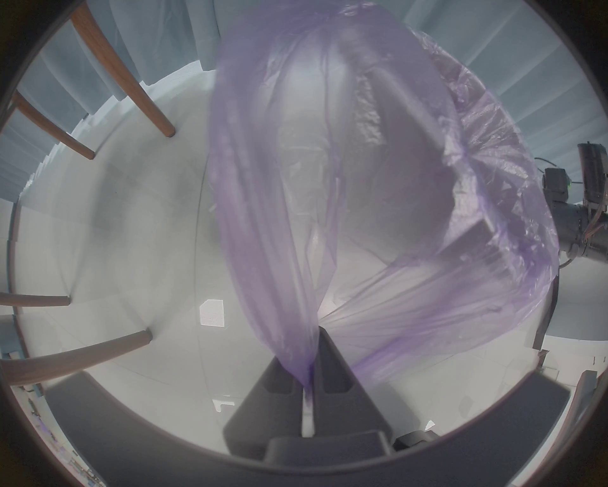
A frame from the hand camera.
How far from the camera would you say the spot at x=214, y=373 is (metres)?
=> Approx. 0.231 metres
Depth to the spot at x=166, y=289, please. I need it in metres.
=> Approx. 0.238 metres
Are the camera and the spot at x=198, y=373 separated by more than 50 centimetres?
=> No
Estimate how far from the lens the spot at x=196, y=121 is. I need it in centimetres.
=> Approx. 27.4 centimetres
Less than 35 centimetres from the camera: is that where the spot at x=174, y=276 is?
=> Yes
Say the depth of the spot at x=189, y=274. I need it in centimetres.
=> Approx. 24.6 centimetres
